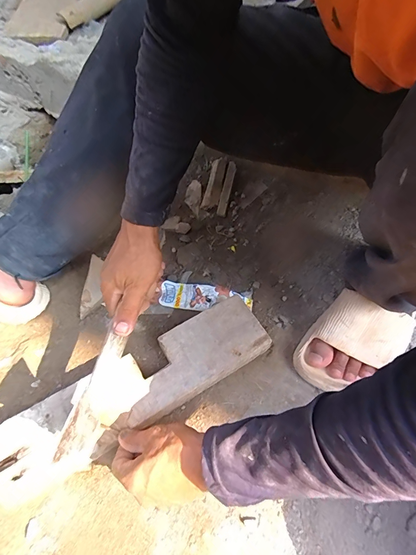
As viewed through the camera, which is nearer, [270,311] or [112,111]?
[112,111]

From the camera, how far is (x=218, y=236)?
66.9 cm

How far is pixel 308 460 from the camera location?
268 millimetres

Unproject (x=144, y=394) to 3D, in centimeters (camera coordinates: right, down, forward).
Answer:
(-8.8, 16.1, 45.4)

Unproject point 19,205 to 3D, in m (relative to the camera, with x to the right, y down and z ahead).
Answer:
(-0.292, -0.111, 0.509)

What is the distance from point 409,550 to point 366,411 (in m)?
0.288

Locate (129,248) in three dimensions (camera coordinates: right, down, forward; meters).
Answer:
(-0.097, -0.036, 0.410)

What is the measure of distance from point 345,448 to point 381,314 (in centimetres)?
26.6

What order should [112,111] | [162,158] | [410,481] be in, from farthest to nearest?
1. [112,111]
2. [162,158]
3. [410,481]

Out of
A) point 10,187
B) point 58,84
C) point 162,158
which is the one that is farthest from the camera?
point 10,187

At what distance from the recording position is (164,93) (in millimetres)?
358

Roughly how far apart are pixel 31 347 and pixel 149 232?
301 millimetres

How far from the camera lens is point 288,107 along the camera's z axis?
46.0cm

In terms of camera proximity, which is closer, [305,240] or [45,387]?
[45,387]

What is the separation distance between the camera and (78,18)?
940 mm

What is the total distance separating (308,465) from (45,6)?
1310 mm

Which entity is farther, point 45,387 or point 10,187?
point 10,187

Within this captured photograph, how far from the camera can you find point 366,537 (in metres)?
0.400

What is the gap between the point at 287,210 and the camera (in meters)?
0.663

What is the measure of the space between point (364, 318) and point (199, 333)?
23.9 cm

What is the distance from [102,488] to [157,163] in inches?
16.64

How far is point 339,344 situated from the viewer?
1.549ft

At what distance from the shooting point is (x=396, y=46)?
0.201 m
